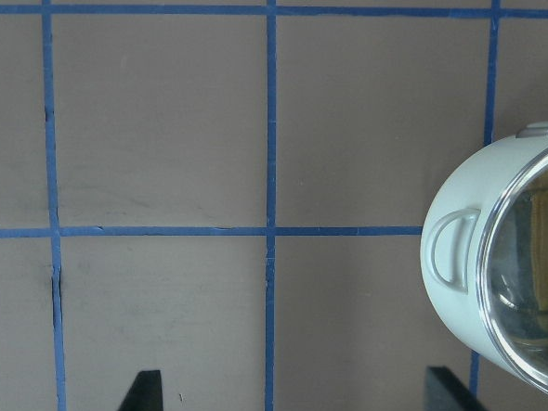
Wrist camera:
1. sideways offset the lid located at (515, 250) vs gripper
right 10.3 inches
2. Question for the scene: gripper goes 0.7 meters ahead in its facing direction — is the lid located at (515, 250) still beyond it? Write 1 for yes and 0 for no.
0
